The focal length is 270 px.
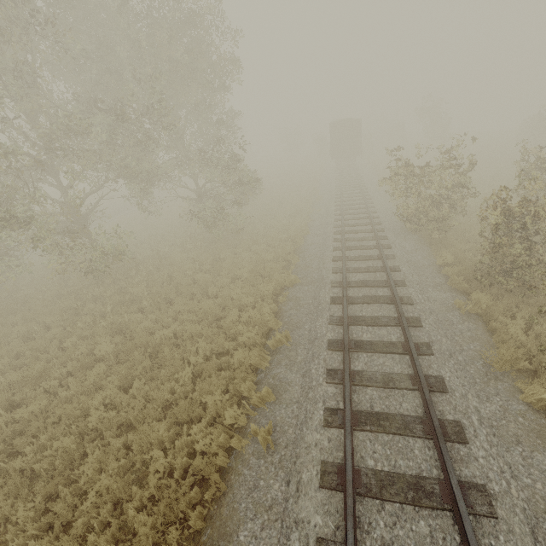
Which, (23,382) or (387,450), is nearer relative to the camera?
(387,450)

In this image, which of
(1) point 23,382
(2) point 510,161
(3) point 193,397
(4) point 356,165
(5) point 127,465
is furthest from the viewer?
(4) point 356,165

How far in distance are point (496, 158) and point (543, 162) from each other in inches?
788

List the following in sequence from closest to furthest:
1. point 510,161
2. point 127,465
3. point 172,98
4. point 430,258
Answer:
1. point 127,465
2. point 430,258
3. point 172,98
4. point 510,161

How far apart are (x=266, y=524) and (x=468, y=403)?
14.3 feet

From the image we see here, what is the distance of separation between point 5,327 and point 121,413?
9.07 metres

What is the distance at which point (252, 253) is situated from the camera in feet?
48.0

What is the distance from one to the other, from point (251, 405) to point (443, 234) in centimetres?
1101

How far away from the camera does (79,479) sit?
5.68 m

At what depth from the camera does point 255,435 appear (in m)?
5.55

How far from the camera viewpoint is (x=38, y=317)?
11.5 m

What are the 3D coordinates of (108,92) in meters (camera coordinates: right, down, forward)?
(-7.31, -8.03, 12.16)

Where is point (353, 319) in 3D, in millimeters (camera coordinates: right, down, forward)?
(2365, 1364, 8008)

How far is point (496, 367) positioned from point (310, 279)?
6.22 m

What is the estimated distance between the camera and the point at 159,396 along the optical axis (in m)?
7.10

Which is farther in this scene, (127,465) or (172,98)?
(172,98)

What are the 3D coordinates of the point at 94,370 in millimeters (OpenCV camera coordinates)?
(-5025, 2746, 7676)

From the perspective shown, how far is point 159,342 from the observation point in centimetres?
909

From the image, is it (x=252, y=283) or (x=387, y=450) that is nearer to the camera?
(x=387, y=450)

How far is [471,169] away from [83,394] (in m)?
15.5

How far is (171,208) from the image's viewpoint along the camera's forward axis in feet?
90.6

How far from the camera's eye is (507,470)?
4.43 metres
